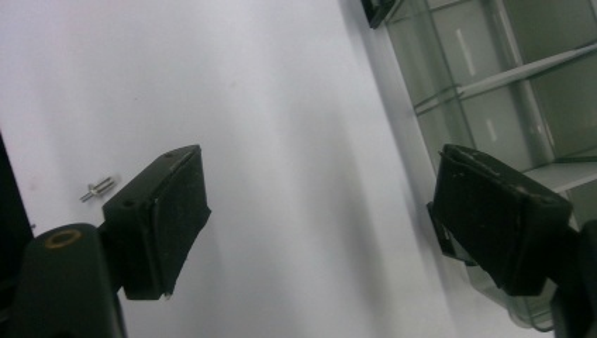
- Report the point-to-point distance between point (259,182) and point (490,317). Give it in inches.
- 5.4 inches
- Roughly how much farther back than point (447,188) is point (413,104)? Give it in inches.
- 2.3 inches
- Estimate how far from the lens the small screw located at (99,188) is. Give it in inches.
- 6.0 inches
